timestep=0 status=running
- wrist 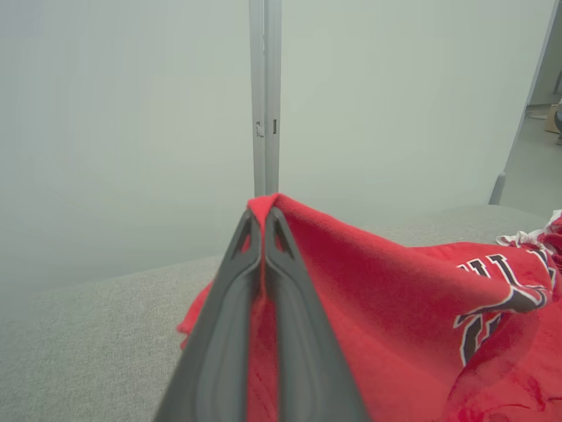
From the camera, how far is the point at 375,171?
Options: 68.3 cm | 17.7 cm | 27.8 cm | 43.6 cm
68.3 cm

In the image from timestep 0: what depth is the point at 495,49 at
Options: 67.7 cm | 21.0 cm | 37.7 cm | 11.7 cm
67.7 cm

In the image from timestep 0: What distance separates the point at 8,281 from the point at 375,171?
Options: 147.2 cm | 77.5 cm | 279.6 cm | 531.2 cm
77.5 cm

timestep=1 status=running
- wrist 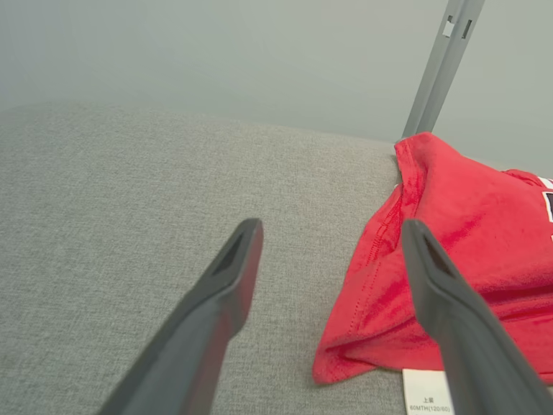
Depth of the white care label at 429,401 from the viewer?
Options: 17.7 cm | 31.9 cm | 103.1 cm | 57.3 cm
17.7 cm

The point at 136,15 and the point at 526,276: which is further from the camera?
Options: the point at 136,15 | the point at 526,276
the point at 136,15

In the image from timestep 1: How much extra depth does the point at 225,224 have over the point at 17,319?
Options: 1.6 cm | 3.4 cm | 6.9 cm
6.9 cm

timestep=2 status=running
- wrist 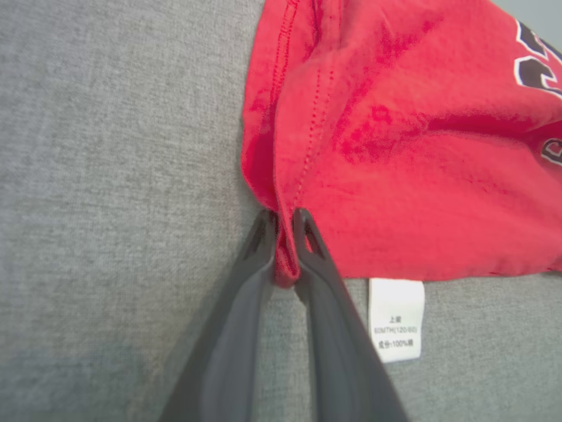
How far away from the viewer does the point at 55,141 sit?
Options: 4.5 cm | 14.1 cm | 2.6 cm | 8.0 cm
8.0 cm

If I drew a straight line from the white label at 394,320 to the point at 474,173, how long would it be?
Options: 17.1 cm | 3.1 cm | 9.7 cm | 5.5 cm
9.7 cm

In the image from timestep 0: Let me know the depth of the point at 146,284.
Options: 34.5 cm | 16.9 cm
34.5 cm

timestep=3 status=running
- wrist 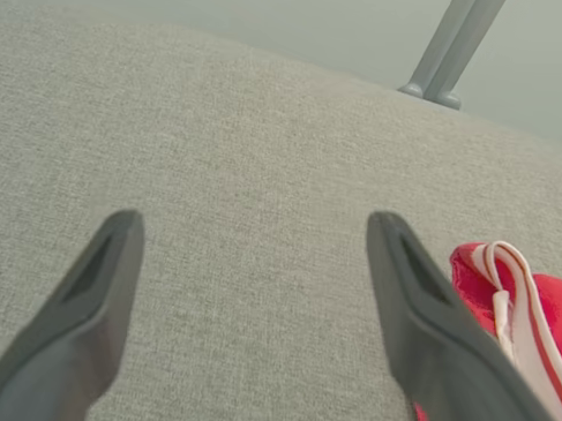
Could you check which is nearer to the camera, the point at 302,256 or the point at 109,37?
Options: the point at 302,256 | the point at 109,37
the point at 302,256

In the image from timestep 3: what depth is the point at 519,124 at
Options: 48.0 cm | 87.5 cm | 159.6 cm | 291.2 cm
87.5 cm

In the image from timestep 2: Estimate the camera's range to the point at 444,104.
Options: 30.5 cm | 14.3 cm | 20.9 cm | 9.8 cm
14.3 cm

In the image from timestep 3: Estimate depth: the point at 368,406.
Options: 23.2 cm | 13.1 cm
23.2 cm

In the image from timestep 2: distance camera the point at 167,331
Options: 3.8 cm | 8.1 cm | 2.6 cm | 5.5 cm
8.1 cm

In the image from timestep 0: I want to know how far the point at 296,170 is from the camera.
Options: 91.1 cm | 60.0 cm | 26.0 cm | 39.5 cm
60.0 cm

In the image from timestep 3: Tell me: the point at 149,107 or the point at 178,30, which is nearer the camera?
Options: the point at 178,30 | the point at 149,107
the point at 149,107

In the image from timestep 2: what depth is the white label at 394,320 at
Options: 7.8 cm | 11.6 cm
11.6 cm

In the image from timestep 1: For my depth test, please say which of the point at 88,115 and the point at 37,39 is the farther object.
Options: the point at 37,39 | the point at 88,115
the point at 37,39

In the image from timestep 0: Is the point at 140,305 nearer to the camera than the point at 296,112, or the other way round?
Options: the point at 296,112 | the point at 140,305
the point at 140,305

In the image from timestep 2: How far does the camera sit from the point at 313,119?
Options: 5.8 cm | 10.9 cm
10.9 cm

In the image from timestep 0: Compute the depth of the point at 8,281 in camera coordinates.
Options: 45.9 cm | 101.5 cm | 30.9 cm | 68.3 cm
45.9 cm

